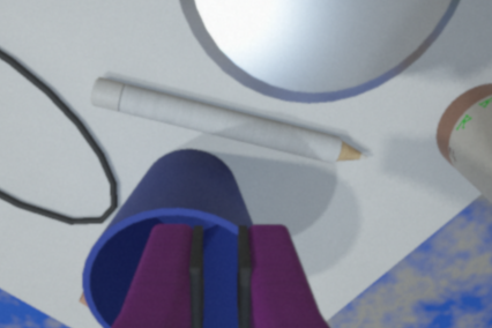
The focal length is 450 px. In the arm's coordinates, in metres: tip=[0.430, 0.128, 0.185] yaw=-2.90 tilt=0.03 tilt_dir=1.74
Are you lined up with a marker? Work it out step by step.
Marker: at (221, 121)
Where the gripper would land: (220, 93)
Offset right in the picture ≈ 0.000 m
Offset up in the picture ≈ -0.010 m
Picture right, in the arm's axes = (cos(yaw), sin(yaw)) = (cos(-2.90), sin(-2.90)) = (-0.971, -0.239)
Picture up, in the arm's axes = (-sin(yaw), cos(yaw)) = (0.239, -0.971)
Move = offset right · picture right + offset up · picture up = 0.000 · (-0.971, -0.239) + (-0.010) · (0.239, -0.971) = (-0.002, 0.010) m
Goal = tip + move = (0.430, 0.128) + (-0.002, 0.010) = (0.428, 0.138) m
Distance to move = √((-0.002)² + 0.010²) = 0.010 m
Lined up (within 0.02 m)? 0.010 < 0.02, so yes
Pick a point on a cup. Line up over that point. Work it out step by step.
Cup: at (183, 194)
Where the gripper would land: (220, 93)
Offset right in the picture ≈ -0.015 m
Offset up in the picture ≈ -0.021 m
Picture right, in the arm's axes = (cos(yaw), sin(yaw)) = (cos(-2.90), sin(-2.90)) = (-0.971, -0.239)
Picture up, in the arm's axes = (-sin(yaw), cos(yaw)) = (0.239, -0.971)
Move = offset right · picture right + offset up · picture up = -0.015 · (-0.971, -0.239) + (-0.021) · (0.239, -0.971) = (0.010, 0.024) m
Goal = tip + move = (0.430, 0.128) + (0.010, 0.024) = (0.440, 0.152) m
Distance to move = √(0.010² + 0.024²) = 0.026 m
Lined up already (within 0.02 m)? 0.026 ≥ 0.02, so no
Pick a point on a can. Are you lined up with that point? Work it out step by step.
Can: at (319, 5)
Where the gripper would land: (220, 93)
Offset right in the picture ≈ 0.021 m
Offset up in the picture ≈ 0.057 m
Picture right, in the arm's axes = (cos(yaw), sin(yaw)) = (cos(-2.90), sin(-2.90)) = (-0.971, -0.239)
Picture up, in the arm's axes = (-sin(yaw), cos(yaw)) = (0.239, -0.971)
Move = offset right · picture right + offset up · picture up = 0.021 · (-0.971, -0.239) + 0.057 · (0.239, -0.971) = (-0.007, -0.060) m
Goal = tip + move = (0.430, 0.128) + (-0.007, -0.060) = (0.423, 0.068) m
Distance to move = √((-0.007)² + (-0.060)²) = 0.060 m
Lined up (within 0.02 m)? 0.060 ≥ 0.02, so no
